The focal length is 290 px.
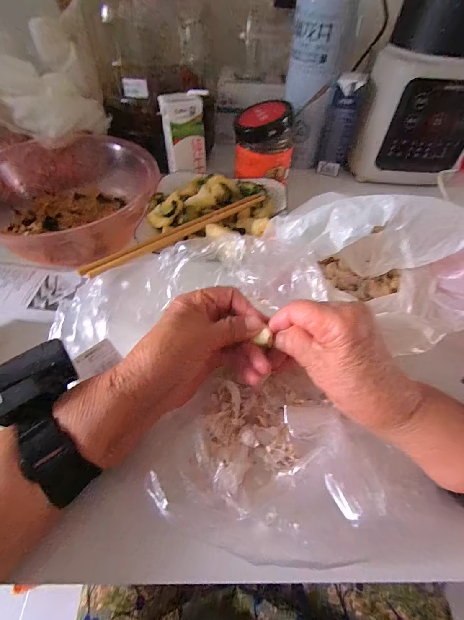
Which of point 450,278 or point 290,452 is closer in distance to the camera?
point 290,452

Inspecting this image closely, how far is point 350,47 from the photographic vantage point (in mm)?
566

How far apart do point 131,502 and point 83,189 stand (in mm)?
423

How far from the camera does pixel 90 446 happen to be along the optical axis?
0.617ft

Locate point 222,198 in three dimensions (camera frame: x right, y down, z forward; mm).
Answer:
(-12, -147, 390)

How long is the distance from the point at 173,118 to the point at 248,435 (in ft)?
1.254

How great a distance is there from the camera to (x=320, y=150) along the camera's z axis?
0.480 metres

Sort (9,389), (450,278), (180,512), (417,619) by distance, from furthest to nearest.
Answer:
(417,619) > (450,278) > (180,512) > (9,389)

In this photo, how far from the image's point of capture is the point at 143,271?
27.9 cm

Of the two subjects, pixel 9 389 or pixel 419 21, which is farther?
pixel 419 21

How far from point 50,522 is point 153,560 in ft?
0.239

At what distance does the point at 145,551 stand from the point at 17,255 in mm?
322

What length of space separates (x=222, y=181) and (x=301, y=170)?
193 mm

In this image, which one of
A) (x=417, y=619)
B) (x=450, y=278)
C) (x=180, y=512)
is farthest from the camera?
(x=417, y=619)

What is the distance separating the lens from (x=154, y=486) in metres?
0.190

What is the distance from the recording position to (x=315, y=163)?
495 mm

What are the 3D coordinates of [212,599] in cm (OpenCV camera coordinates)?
(-2.5, 38.1, 38.8)

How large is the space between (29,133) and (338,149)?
1.493ft

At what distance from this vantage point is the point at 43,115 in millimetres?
389

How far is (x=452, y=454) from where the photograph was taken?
18.0 cm

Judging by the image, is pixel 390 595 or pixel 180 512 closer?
pixel 180 512

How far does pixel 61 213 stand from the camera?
405mm

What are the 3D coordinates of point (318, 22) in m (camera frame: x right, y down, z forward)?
(0.108, -0.360, 0.367)
